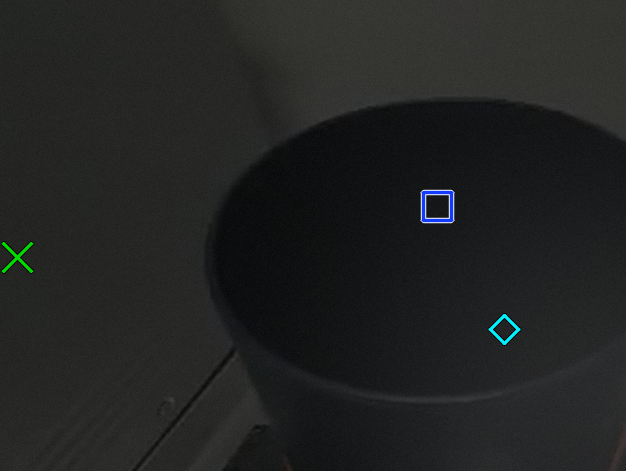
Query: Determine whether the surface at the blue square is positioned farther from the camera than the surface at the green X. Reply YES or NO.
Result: NO
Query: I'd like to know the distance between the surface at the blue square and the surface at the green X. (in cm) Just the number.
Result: 24.0
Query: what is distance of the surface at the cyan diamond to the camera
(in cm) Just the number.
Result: 13.6
